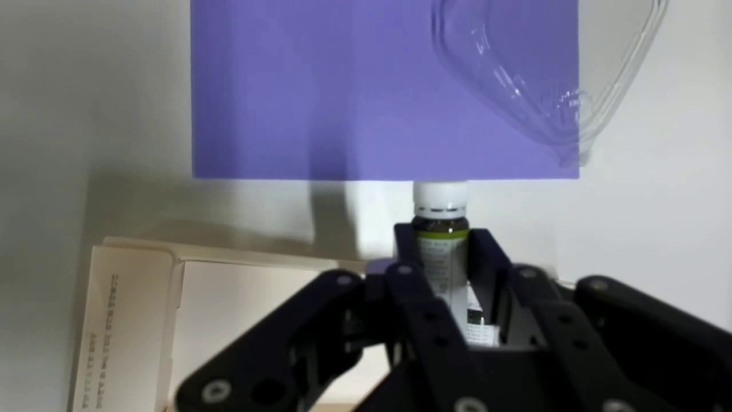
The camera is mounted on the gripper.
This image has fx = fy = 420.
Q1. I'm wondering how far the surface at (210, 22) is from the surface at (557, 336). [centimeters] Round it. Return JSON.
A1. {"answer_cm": 24}

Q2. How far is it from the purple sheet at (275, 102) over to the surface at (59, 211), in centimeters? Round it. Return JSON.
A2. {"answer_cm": 13}

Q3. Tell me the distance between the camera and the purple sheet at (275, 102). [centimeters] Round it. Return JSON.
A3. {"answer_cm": 25}

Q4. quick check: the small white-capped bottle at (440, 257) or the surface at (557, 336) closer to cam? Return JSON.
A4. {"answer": "surface at (557, 336)"}

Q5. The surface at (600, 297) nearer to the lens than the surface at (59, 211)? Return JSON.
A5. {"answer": true}

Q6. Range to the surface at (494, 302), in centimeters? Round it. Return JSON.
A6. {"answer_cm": 14}

